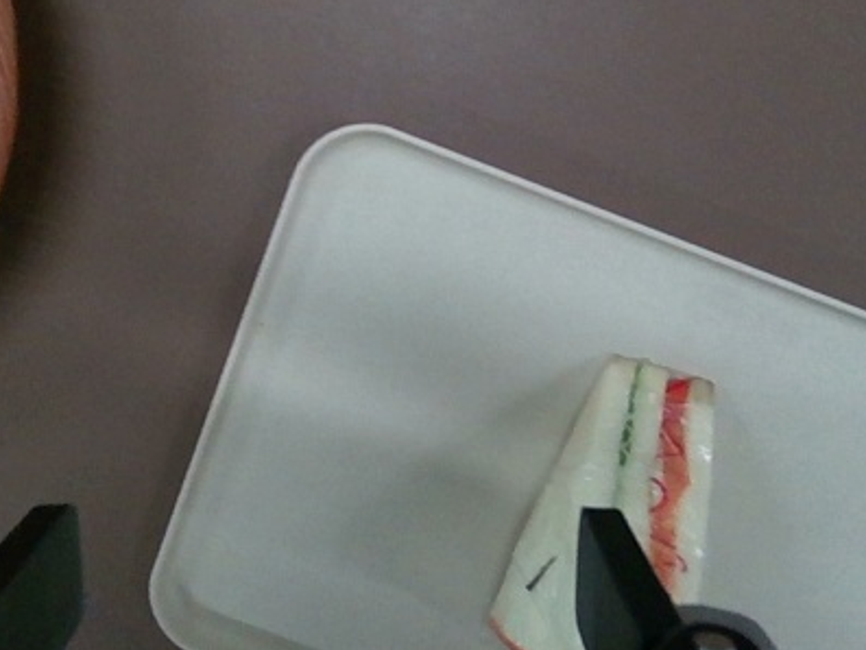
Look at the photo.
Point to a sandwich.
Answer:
(629, 454)
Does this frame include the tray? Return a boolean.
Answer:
true
